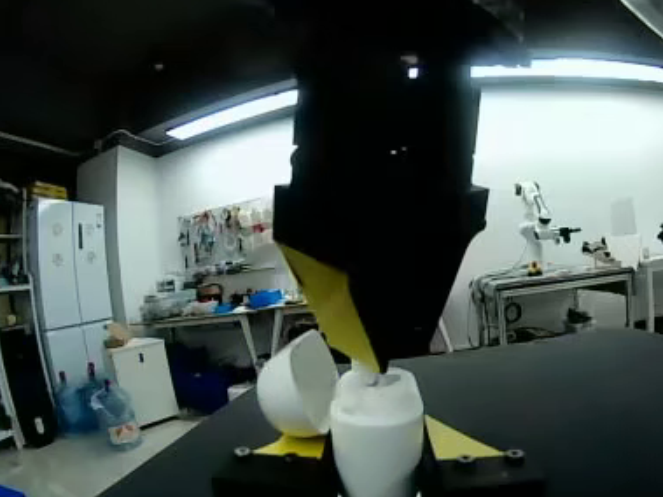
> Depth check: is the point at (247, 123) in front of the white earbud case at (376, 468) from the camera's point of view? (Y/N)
N
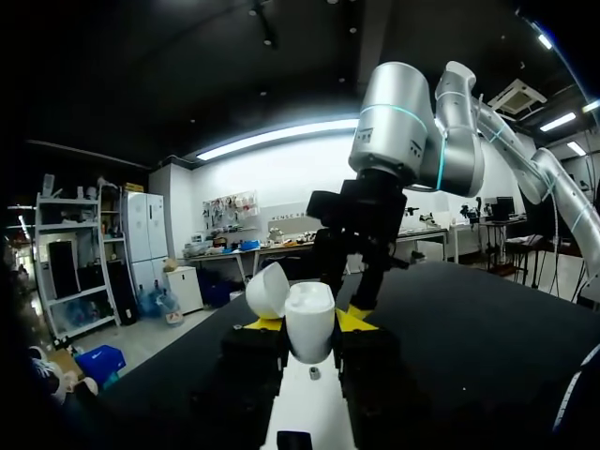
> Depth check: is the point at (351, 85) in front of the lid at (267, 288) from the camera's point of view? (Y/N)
N
